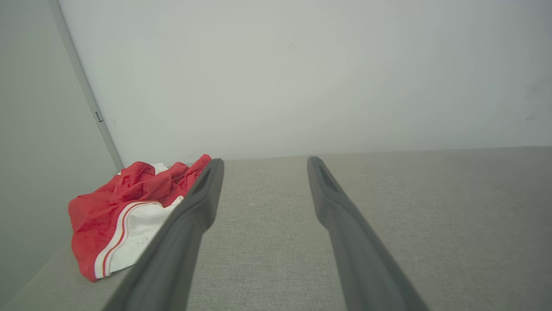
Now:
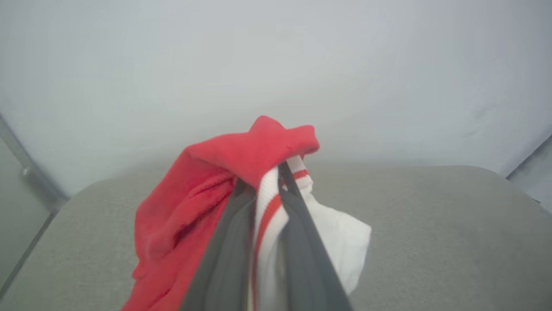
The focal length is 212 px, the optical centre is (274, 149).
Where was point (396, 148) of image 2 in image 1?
[417, 134]
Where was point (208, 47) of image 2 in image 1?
[228, 67]
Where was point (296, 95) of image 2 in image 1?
[301, 93]
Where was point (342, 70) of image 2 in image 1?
[335, 64]
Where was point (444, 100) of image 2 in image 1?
[452, 74]
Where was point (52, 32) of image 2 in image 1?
[131, 74]
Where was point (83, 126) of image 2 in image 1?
[148, 141]
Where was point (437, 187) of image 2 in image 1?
[456, 151]
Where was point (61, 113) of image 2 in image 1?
[134, 132]
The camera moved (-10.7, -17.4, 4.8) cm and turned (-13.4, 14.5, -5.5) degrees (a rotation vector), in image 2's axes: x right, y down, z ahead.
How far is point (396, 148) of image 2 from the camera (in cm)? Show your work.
Same point in image 1: (417, 134)
Lens distortion: small
Corrected for the turn = (417, 134) rotated by (13.4, -14.5, 5.5) degrees = (355, 98)
Shift in y = 98 − 148 = -50 px
Pixels from centre = 98 − 149 = -51 px
Depth = (focal length × move down − pixels from centre × move ahead) ÷ shift = (212 × (-17.4) − (-51) × 4.8) ÷ (-50) = (-3688.8 − (-244.8)) ÷ (-50) = -3444 ÷ (-50) = 68.9 cm
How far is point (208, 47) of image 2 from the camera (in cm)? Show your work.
Same point in image 1: (228, 67)
Lens distortion: small
Corrected for the turn = (228, 67) rotated by (13.4, -14.5, 5.5) degrees = (169, -18)
Shift in y = -18 − 47 = -65 px
Pixels from centre = -18 − 149 = -167 px
Depth = (focal length × move down − pixels from centre × move ahead) ÷ shift = (212 × (-17.4) − (-167) × 4.8) ÷ (-65) = (-3688.8 − (-801.6)) ÷ (-65) = -2887.2 ÷ (-65) = 44.4 cm
